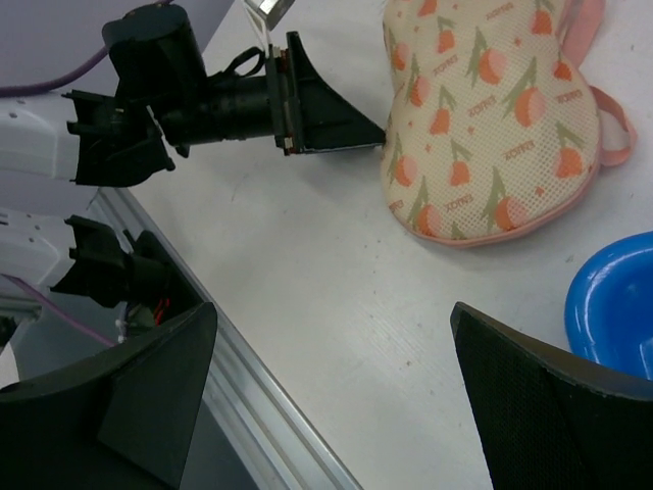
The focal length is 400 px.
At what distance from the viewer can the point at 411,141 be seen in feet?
1.168

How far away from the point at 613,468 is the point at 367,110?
1.440 ft

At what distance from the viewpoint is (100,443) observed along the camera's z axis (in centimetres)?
7.5

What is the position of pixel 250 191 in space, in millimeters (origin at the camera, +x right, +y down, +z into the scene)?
(-110, -79, 527)

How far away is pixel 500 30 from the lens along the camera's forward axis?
1.073 feet

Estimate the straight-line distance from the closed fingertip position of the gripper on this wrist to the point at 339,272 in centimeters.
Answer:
27.7

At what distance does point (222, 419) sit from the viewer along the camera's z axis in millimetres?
452

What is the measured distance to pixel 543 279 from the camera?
0.323m

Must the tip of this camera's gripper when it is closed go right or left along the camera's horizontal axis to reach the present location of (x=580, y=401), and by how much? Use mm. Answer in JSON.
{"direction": "right", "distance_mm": 44}

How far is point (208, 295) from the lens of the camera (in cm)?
52.1

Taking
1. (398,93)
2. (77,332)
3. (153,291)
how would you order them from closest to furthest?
(398,93) → (153,291) → (77,332)

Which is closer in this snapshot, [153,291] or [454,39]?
[454,39]

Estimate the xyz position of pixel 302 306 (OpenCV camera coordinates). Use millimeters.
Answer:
(-35, 60, 439)

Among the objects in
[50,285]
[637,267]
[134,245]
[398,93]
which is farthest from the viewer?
[134,245]

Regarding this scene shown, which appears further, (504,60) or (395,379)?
(395,379)

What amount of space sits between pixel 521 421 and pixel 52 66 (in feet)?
2.435

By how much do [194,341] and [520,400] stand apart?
9.2 centimetres

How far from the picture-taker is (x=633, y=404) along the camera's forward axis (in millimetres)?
57

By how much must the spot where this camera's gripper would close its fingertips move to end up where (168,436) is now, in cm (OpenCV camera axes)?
(-4.2, 3.1, -4.4)

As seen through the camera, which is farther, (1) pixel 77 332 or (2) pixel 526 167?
(1) pixel 77 332

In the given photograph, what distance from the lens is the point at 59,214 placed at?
71.2cm

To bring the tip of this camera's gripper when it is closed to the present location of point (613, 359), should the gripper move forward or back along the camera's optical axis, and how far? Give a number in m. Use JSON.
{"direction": "forward", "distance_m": 0.040}

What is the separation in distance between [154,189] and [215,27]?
0.996ft

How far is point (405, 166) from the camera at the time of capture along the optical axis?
357mm

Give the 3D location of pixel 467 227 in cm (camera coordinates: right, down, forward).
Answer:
(10.5, -1.9, 31.7)

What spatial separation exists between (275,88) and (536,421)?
323mm

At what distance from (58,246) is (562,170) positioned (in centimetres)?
47.5
